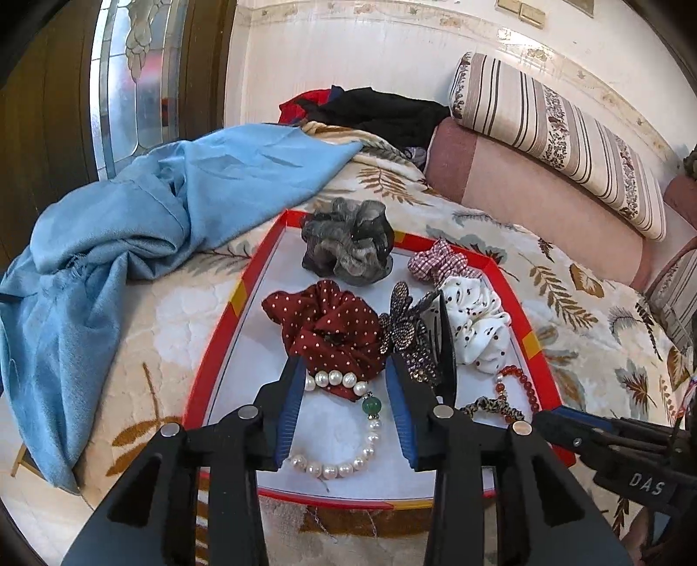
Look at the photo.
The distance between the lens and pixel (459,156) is 21 inches.
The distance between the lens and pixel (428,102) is 25 inches.
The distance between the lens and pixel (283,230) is 11 inches.
